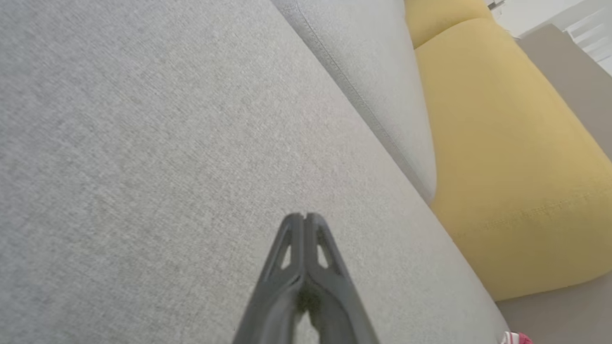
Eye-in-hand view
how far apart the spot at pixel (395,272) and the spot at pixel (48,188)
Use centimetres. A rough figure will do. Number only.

27

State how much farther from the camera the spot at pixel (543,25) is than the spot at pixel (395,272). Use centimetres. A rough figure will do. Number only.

135

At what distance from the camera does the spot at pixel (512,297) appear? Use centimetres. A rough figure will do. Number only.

87

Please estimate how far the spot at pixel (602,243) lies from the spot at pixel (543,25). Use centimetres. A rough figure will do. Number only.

139

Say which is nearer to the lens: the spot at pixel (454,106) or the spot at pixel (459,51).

spot at pixel (454,106)

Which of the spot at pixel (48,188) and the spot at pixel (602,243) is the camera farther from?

spot at pixel (602,243)

